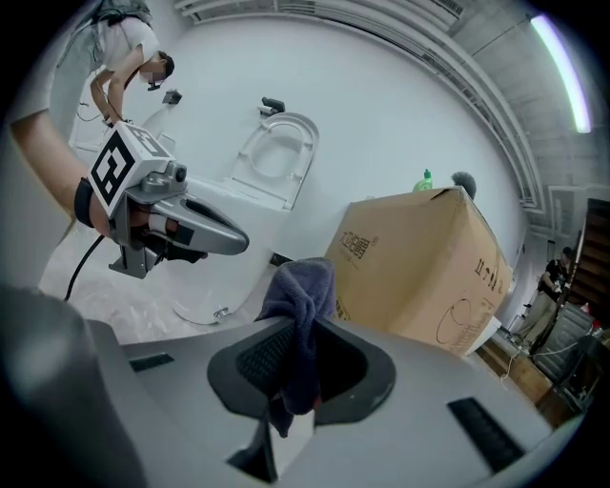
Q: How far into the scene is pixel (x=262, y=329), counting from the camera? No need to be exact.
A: 8 cm or so.
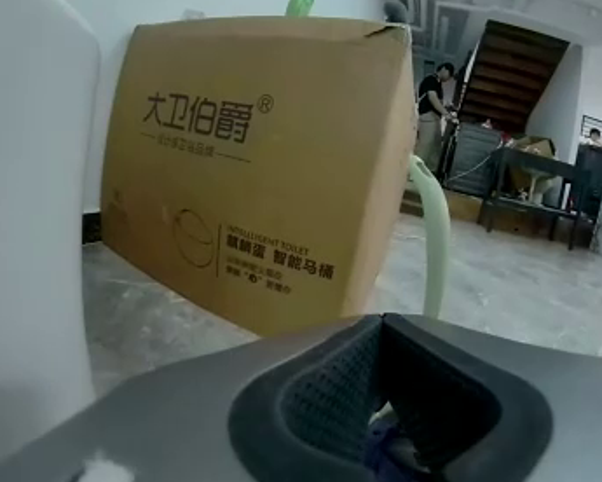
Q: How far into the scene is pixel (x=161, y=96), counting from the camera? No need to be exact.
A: 58 cm or so.
